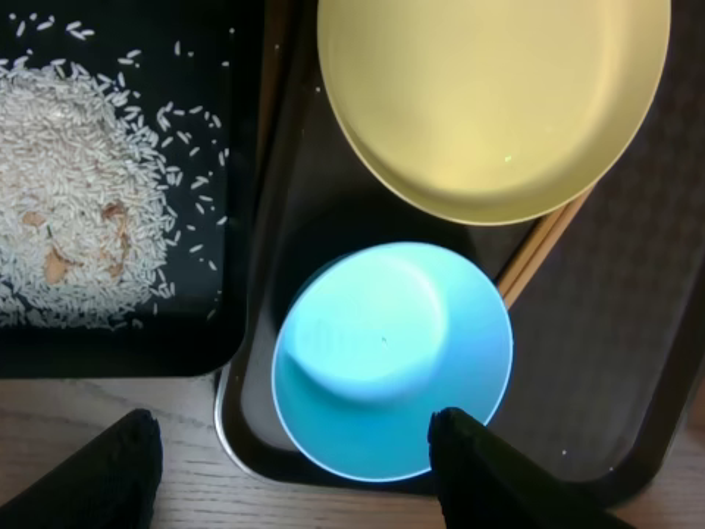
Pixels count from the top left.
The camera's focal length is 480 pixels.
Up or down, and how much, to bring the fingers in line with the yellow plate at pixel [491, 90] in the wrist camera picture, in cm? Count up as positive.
+4.5

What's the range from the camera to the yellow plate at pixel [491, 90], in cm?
25.3

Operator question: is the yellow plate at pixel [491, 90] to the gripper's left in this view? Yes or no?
No

